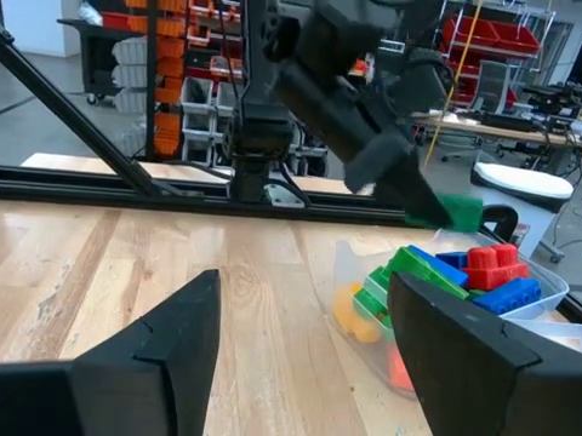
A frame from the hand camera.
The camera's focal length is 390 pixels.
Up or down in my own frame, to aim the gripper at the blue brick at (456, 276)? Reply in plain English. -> To aim directly at the blue brick at (456, 276), the end effector must shift, in its own frame, down.
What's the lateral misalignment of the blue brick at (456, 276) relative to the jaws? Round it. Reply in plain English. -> Measured sideways from the fingers, the position of the blue brick at (456, 276) is 16 cm right.
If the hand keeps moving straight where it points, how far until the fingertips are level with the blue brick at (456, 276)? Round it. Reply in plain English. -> The blue brick at (456, 276) lies ahead of the gripper tips, along the gripper axis, by 22 cm.
